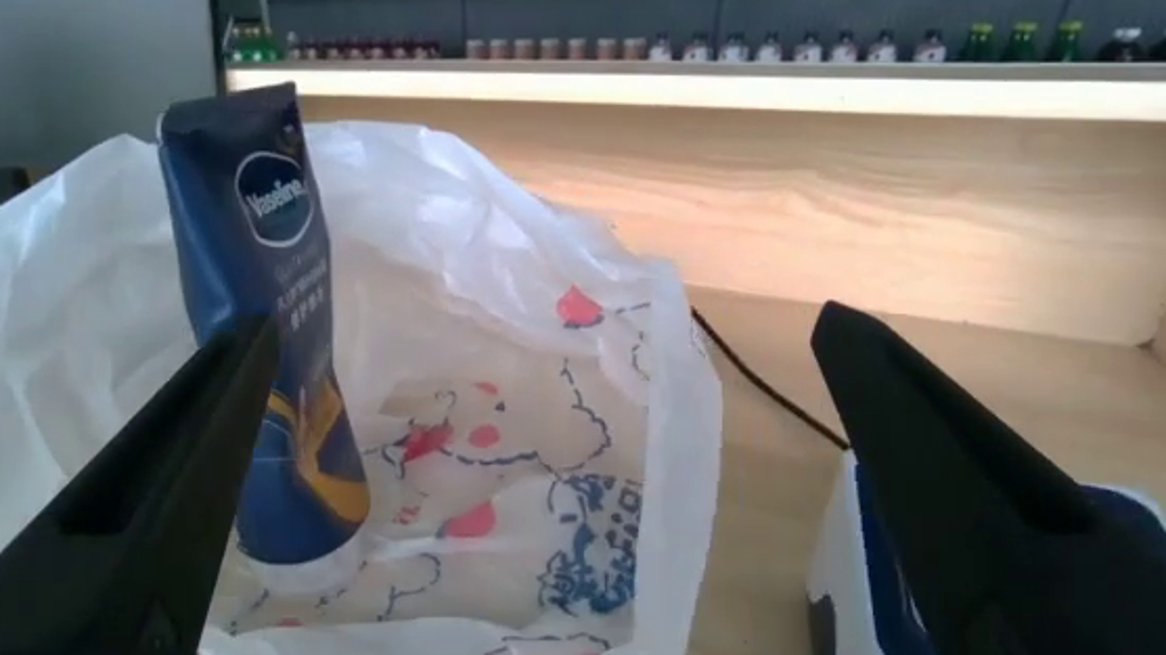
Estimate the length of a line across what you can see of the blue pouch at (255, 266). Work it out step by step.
Physical size ≈ 16.6 cm
Edge pixels: (226, 97), (307, 560)
Size in the image = √((307 − 226)² + (560 − 97)²) = 470 px
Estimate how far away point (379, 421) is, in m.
0.373
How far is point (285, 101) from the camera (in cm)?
23.6
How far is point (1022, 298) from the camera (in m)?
0.466
